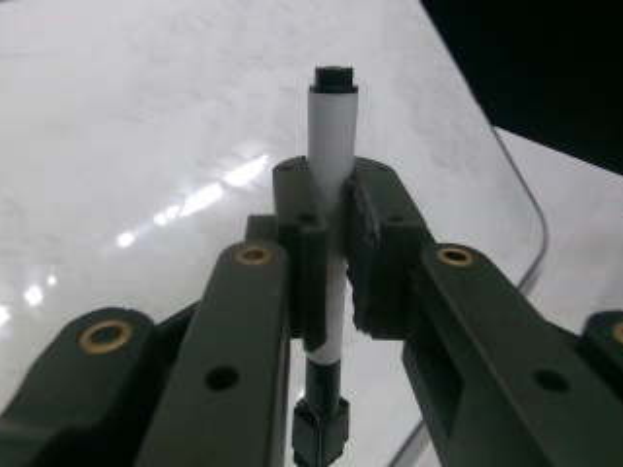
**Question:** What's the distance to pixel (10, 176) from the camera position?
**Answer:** Roughly 6.6 in from the viewpoint.

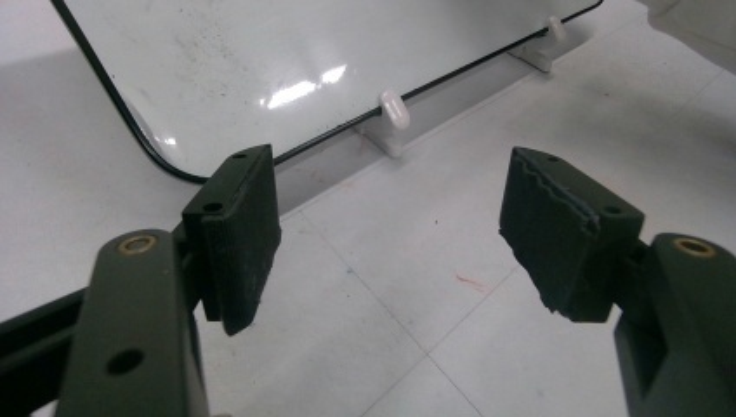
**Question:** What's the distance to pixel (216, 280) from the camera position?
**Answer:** Roughly 3.2 in from the viewpoint.

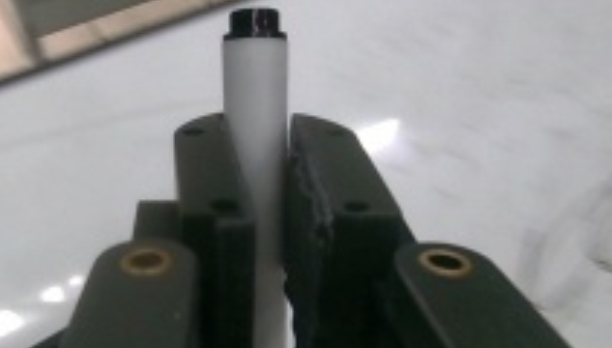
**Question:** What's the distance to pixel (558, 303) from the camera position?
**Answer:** Roughly 8.9 in from the viewpoint.

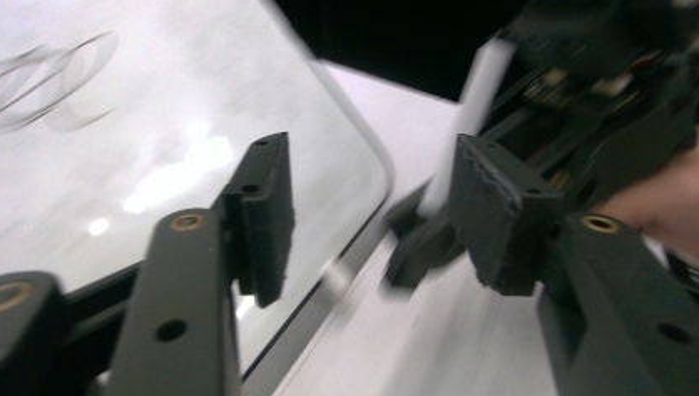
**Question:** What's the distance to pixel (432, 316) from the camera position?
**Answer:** Roughly 9.7 in from the viewpoint.

